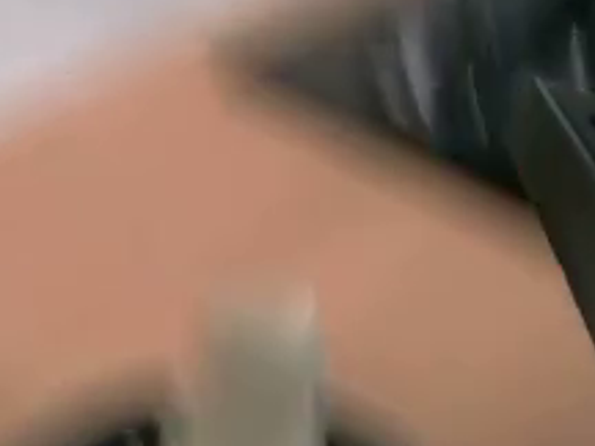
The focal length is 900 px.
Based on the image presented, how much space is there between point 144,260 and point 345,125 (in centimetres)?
23.3

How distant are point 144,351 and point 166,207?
15.0 cm

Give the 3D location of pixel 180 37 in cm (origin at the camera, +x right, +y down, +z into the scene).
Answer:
(-11.6, -18.2, 86.8)

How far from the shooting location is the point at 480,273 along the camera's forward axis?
652mm

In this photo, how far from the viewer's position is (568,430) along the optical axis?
549mm

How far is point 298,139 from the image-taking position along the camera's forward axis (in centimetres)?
75.7

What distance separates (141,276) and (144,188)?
0.102 m

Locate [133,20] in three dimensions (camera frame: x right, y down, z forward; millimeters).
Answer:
(-152, -186, 807)

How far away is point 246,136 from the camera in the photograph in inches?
29.92

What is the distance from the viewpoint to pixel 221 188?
701 mm

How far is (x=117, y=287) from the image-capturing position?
59.8cm

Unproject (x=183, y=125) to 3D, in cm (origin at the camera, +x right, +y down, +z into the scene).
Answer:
(-10.0, -8.4, 76.8)

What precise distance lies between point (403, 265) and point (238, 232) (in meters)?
0.117

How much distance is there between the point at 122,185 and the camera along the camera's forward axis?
0.691 metres

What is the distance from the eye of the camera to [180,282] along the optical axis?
2.003 ft

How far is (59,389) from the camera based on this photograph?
52.0 centimetres

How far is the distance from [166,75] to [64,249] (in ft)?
0.866
